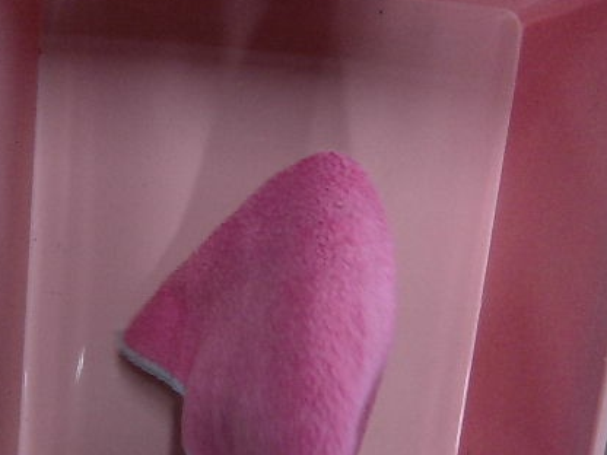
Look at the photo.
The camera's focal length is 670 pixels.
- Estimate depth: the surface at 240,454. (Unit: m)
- ~0.195 m
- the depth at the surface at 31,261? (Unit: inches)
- ~12.3 in
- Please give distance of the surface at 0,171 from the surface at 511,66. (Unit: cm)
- ~23.7 cm
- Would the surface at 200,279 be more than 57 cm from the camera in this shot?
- nope
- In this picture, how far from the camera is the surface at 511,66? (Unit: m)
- ~0.329 m
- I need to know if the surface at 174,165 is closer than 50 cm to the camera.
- yep
